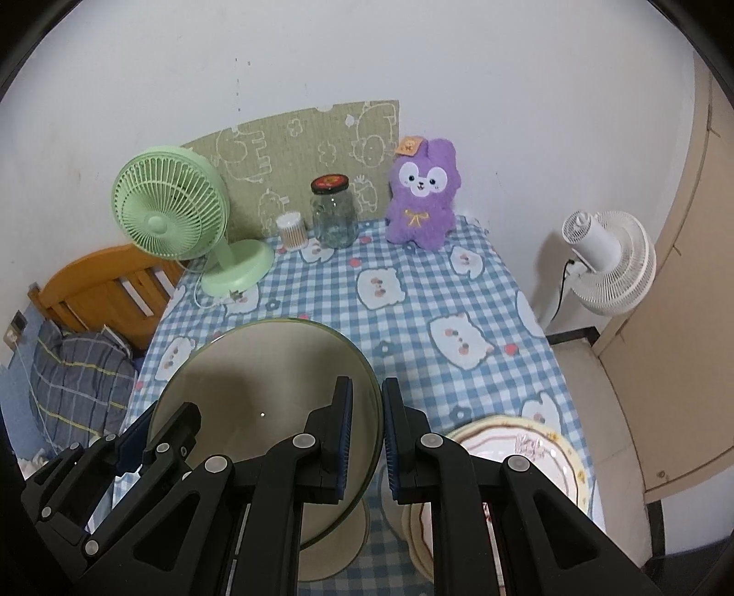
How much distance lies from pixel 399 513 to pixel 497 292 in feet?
1.235

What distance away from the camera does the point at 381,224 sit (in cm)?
61.1

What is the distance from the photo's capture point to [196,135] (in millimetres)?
413

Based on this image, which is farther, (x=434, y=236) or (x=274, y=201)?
(x=274, y=201)

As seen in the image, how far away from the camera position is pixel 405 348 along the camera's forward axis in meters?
0.400

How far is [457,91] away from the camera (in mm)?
402

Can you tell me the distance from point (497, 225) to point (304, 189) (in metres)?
0.483

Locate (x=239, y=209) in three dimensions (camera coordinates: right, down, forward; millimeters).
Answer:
(-284, -237, 563)

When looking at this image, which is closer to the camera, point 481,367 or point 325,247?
point 481,367

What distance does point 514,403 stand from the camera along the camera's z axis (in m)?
0.324

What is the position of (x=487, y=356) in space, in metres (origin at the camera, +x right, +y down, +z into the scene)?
(0.176, 0.061, 0.377)

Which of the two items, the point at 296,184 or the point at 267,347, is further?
the point at 296,184

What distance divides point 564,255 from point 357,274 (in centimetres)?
70.5

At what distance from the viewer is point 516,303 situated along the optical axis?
0.429 metres

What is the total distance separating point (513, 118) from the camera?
1.430ft

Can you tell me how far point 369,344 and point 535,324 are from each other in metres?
0.269

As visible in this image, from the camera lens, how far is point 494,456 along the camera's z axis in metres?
0.254

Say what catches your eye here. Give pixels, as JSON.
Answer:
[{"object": "cream floral plate", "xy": [528, 454]}]
